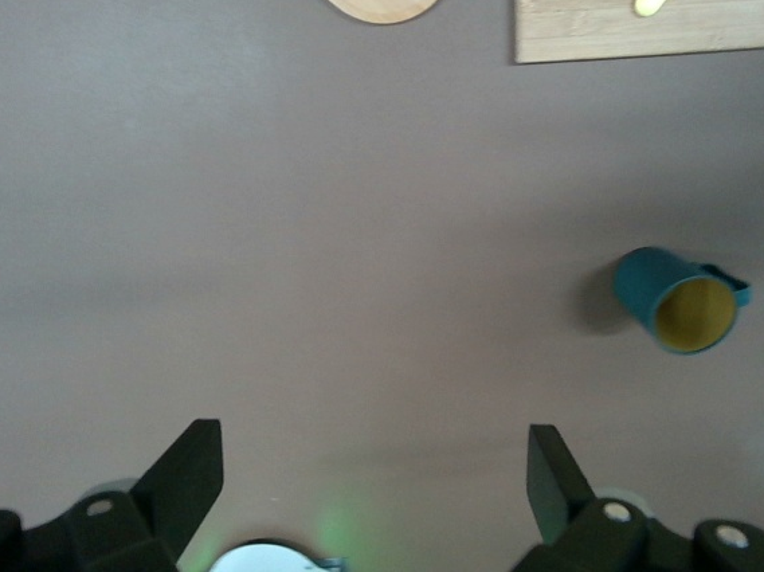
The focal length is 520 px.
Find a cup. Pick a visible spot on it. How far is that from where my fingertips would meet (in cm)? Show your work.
Where the fingertips would meet: pixel (375, 452), depth ~ 16.4 cm
Cup: pixel (686, 302), depth ~ 53.6 cm
Ahead = object depth - fingertip depth = 53.6 - 16.4 = 37.2 cm
Right of the fingertips ~ 29.9 cm
Down from the fingertips ~ -1.3 cm
Distance = sqrt(ahead**2 + right**2 + down**2) = sqrt(37.2**2 + 29.9**2 + (-1.3)**2) = 47.7 cm
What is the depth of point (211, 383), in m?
0.592
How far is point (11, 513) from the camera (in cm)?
10.8
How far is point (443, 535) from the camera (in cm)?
67.3
